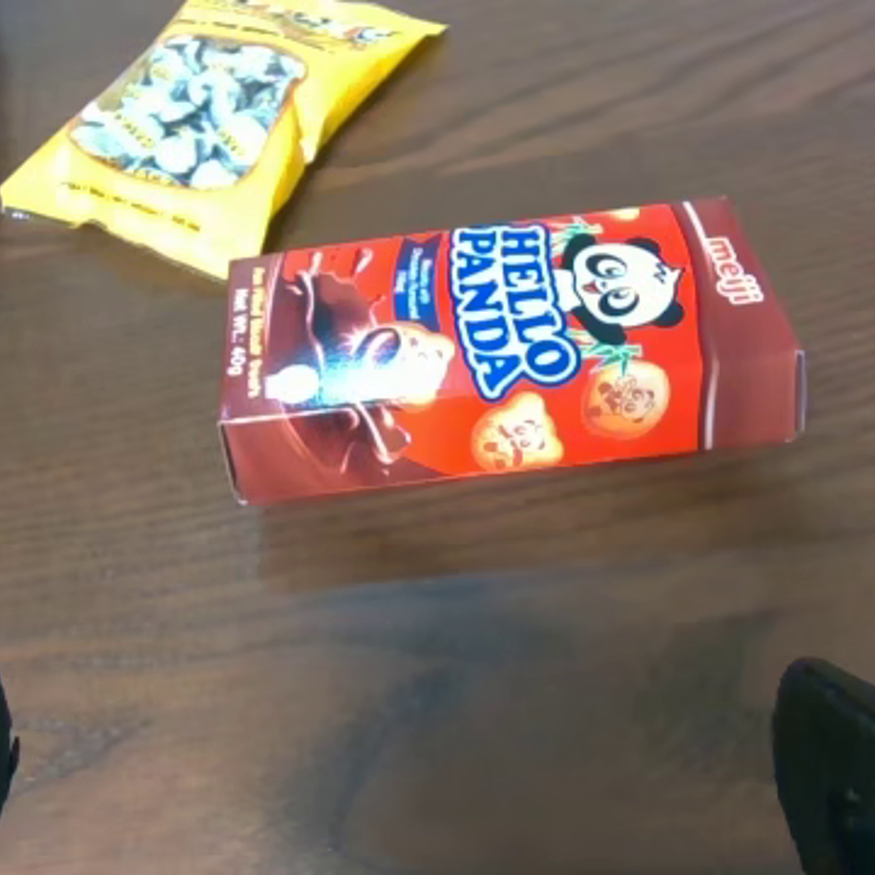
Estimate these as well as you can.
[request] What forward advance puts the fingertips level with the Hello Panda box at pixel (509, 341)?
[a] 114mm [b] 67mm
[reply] a
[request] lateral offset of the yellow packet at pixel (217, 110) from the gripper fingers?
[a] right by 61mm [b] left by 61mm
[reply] b
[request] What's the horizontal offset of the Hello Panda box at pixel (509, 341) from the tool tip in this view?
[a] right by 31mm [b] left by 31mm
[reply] a
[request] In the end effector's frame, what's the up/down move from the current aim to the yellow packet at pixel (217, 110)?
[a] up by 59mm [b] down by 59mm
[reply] a
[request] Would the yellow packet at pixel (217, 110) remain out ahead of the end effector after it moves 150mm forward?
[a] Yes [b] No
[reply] a
